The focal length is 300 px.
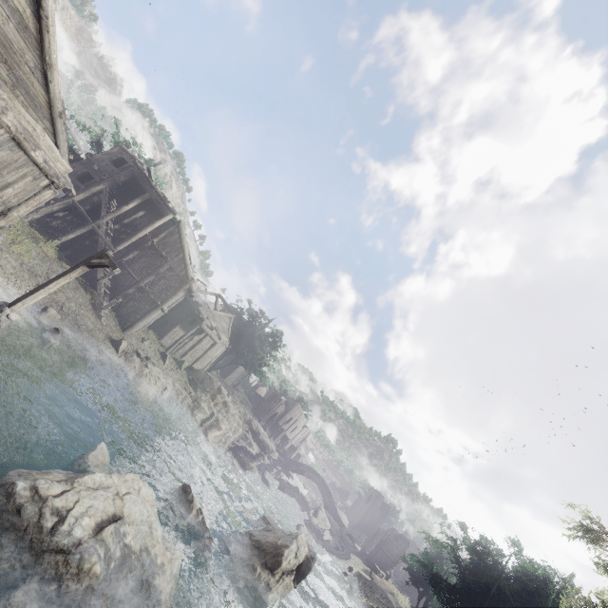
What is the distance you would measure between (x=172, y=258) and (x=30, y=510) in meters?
22.2

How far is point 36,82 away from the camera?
9234 millimetres

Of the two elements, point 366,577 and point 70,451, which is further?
point 366,577

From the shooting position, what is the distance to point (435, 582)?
25109 millimetres

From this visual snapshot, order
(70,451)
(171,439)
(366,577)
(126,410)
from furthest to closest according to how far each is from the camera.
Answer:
(366,577)
(171,439)
(126,410)
(70,451)

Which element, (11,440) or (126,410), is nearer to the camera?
(11,440)

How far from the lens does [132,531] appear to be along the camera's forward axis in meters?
9.12

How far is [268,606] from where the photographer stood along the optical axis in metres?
13.8

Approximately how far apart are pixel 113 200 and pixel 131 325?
10592 millimetres

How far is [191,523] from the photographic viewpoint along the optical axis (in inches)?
531

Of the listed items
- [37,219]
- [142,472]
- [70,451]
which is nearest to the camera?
[70,451]

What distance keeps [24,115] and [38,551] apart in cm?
1195

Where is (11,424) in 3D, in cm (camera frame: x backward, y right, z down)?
(-1027, -986, 406)

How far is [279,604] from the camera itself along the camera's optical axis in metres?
17.4

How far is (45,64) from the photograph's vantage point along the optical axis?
9.04 meters

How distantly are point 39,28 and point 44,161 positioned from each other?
365 centimetres

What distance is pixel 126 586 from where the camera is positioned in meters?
8.02

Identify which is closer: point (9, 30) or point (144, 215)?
point (9, 30)

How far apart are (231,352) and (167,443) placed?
84.7 feet

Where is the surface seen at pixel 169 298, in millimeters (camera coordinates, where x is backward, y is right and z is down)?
(-25766, -11393, -443)

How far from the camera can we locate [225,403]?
33406 millimetres

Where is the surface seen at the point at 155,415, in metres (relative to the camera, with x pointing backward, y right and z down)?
(-21.81, -10.67, 8.01)

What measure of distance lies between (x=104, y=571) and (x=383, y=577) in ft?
167
